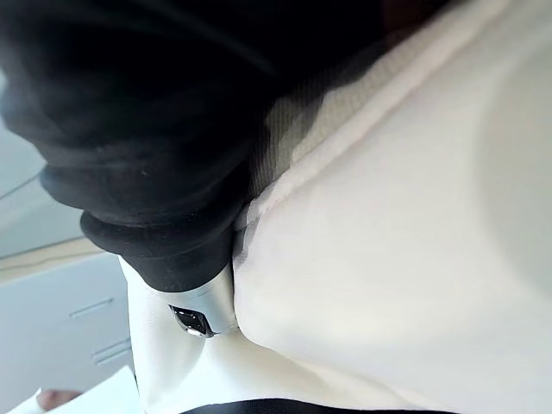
Estimate depth: the spot at pixel (413, 283). (in centimeters) Answer in JSON.
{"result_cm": 7.3}
Does the spot at pixel (454, 354) sit beyond the 6 cm mark from the camera? Answer in JSON.
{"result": true}
Measure the spot at pixel (413, 283) to the spot at pixel (454, 354), straight line. (in centimeters) Answer in JSON.
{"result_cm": 3.0}
